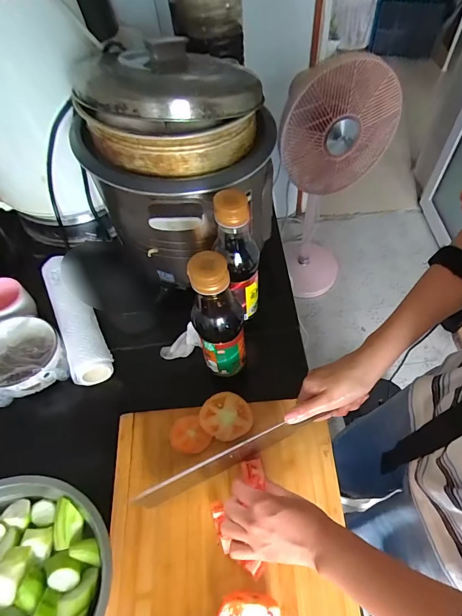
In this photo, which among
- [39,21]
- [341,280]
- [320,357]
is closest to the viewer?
[39,21]

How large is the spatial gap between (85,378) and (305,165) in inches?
40.74

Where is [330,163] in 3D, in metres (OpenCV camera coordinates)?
(0.352, -0.469, 1.251)

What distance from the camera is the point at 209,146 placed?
19.09 inches

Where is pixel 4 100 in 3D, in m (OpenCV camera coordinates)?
(-0.295, -0.266, 0.584)

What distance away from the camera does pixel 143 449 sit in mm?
488

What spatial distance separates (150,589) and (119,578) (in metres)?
0.039

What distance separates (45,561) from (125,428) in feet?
0.571

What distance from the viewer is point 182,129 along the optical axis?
1.516ft

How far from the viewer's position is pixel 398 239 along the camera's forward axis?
6.963ft

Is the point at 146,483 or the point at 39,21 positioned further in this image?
the point at 39,21

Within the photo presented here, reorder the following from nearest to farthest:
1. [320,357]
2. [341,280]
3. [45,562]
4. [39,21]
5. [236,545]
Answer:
1. [236,545]
2. [45,562]
3. [39,21]
4. [320,357]
5. [341,280]

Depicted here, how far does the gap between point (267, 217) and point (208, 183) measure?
0.183 meters

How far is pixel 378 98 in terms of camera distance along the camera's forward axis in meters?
1.115

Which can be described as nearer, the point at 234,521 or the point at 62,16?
the point at 234,521

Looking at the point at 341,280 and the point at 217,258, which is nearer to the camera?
the point at 217,258

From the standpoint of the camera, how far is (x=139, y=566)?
1.312 ft

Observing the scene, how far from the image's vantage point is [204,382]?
656 mm

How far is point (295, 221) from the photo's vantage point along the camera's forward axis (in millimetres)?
2228

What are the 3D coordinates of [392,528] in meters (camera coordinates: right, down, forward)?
(0.234, 0.320, 0.435)

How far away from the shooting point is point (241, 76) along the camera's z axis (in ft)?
1.813

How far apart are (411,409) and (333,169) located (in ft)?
3.480

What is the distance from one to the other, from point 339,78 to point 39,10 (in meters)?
0.785
